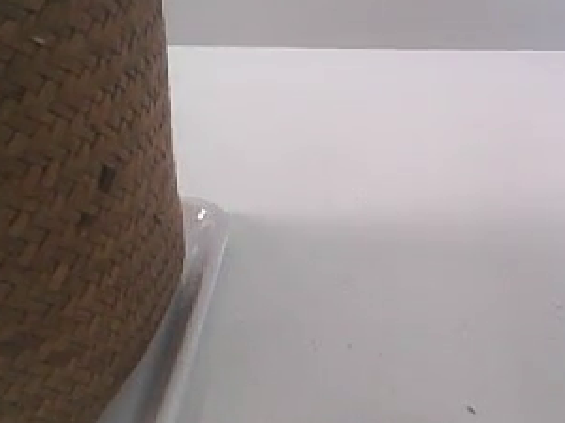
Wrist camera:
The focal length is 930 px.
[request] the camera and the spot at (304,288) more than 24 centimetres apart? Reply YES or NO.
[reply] YES
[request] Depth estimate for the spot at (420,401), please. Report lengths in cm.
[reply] roughly 36.6 centimetres
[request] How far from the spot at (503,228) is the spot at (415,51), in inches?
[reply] roughly 11.1 inches
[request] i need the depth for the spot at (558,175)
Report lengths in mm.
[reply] roughly 529 millimetres
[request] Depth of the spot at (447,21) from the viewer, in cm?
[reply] roughly 117.1 centimetres
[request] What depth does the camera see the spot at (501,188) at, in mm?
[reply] roughly 520 millimetres
